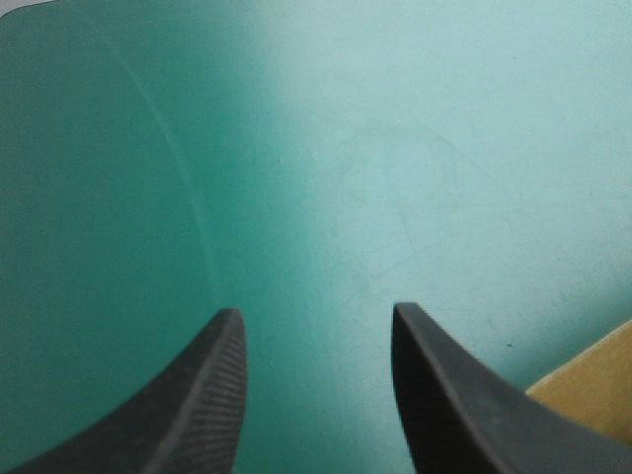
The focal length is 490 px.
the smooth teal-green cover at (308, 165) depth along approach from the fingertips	11.6 inches
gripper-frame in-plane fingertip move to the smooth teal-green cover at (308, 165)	left 0.1 inches, down 1.4 inches
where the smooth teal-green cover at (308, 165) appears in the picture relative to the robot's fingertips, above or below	above
